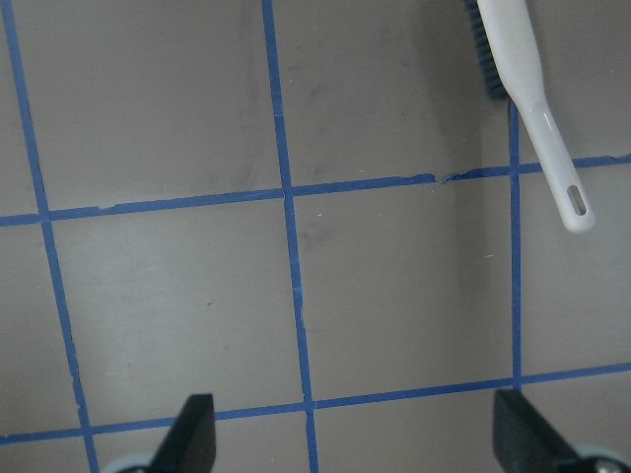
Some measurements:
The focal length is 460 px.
If I wanted my jaws lined up with the white brush handle at <505, 17>, how far would I slide sideways (cm)? Roughly is fine. Digits only. Count right as positive.
Answer: 15
My hand camera: how far up or down to the white brush handle at <505, 17> from my aim (cm)? Roughly is fine. Digits only. Count up as positive.
Answer: 23
how far is the white brush handle at <505, 17> in front of gripper along the direction its pointing
(Unit: cm) Roughly is fine. Digits only.
Answer: 26
